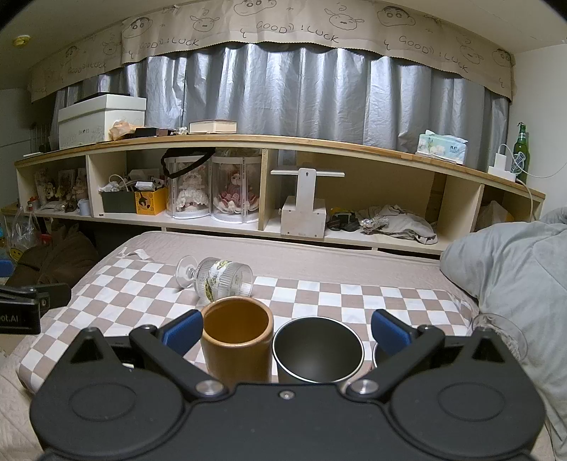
depth reading for the point at (313,131) ... 0.963 m
viewer distance to the point at (388,252) ... 0.805 m
the point at (236,371) compared to the point at (134,63), nearer ... the point at (236,371)
the point at (428,256) observed depth ... 0.808 m
depth to the point at (132,98) ... 0.780 m
the point at (304,360) depth (from camera) ... 0.259 m
spatial distance the point at (134,63) to the point at (428,256) ... 1.485 m
